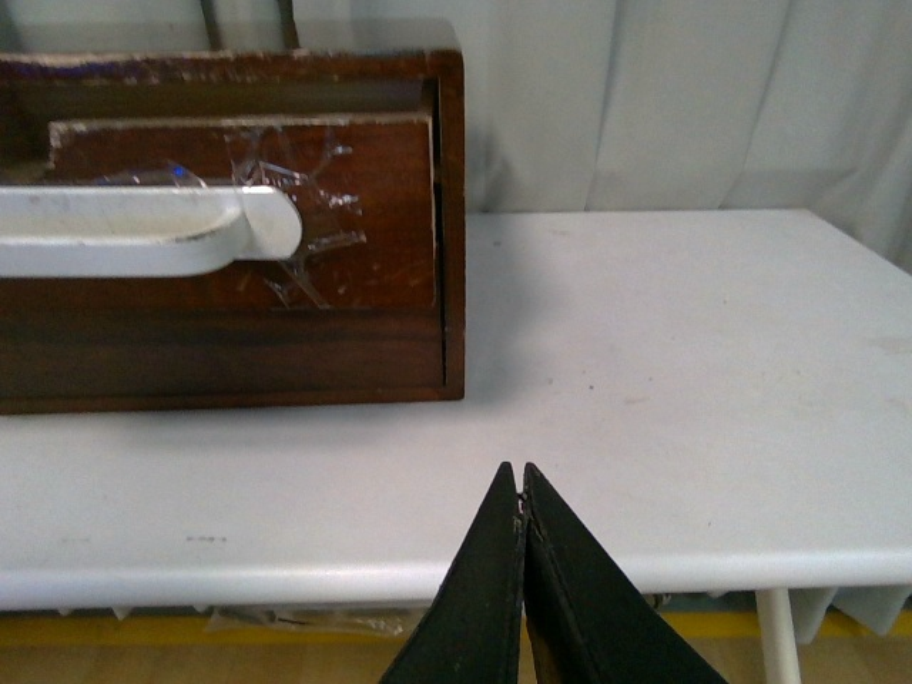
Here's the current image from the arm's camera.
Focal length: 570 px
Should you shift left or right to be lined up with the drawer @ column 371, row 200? Left.
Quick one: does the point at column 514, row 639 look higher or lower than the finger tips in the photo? Lower.
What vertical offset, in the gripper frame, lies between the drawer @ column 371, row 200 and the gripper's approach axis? 0.6 centimetres up.
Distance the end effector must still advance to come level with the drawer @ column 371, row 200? 15.5 centimetres.
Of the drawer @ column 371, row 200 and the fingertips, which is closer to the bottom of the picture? The fingertips.
